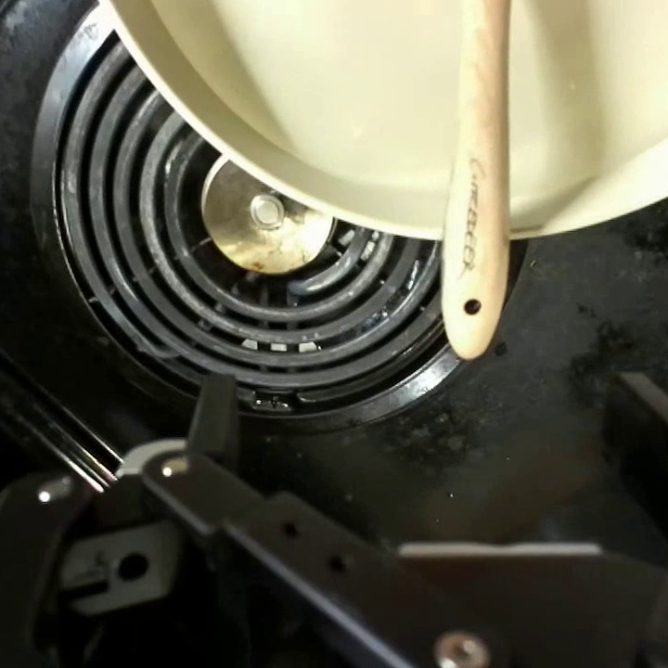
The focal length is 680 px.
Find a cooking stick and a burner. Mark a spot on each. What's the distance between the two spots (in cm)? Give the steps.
Cooking stick: at (477, 200), depth ≈ 22.8 cm
Burner: at (238, 286), depth ≈ 32.5 cm
Offset across the image ≈ 9.1 cm
Depth offset = 32.5 − 22.8 = 9.7 cm
Straight-line distance = √(offset across the image² + depth offset²) = √(9.1² + 9.7²) = 13.3 cm
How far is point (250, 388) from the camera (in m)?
0.36
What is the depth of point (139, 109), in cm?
29.6
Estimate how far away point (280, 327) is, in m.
0.33
